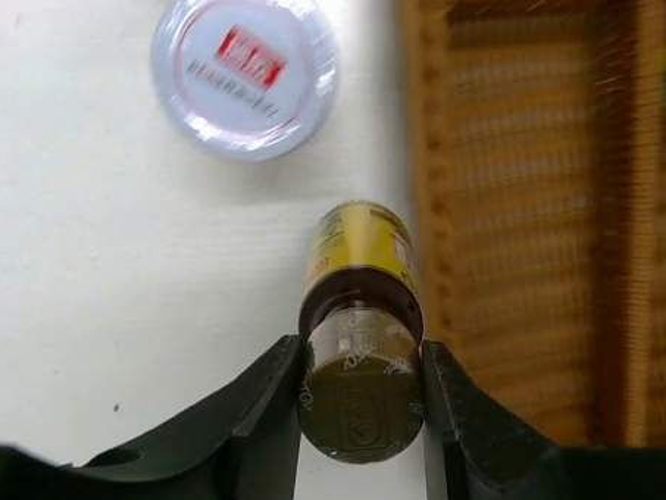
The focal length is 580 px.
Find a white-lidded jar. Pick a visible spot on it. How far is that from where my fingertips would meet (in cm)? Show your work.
Where the fingertips would meet: pixel (363, 353), depth ≈ 14.9 cm
White-lidded jar: pixel (243, 53), depth ≈ 19.2 cm
Ahead = object depth − fingertip depth = 19.2 − 14.9 = 4.3 cm
Right of the fingertips ≈ -4.2 cm
Down from the fingertips ≈ -9.5 cm
Straight-line distance = √(ahead² + right² + down²) = √(4.3² + (-4.2)² + (-9.5)²) = 11.2 cm
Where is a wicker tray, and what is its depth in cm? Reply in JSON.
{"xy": [622, 259], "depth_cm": 28.4}
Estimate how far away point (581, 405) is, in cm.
34.7
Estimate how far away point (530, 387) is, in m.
0.339
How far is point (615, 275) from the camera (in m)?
0.294
